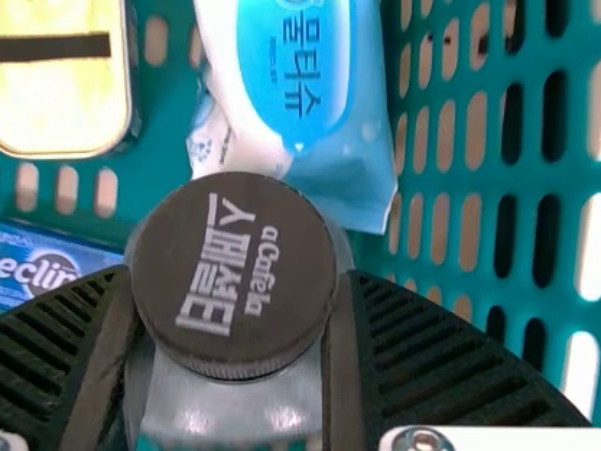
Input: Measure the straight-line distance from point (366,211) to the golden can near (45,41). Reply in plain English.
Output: About 141 mm apart.
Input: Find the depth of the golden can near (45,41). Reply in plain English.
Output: It's roughly 204 mm from the lens.
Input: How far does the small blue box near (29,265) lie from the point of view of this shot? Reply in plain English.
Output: Its depth is about 233 mm.
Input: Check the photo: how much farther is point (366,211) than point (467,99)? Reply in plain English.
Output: Point (366,211) is 47 mm farther back.
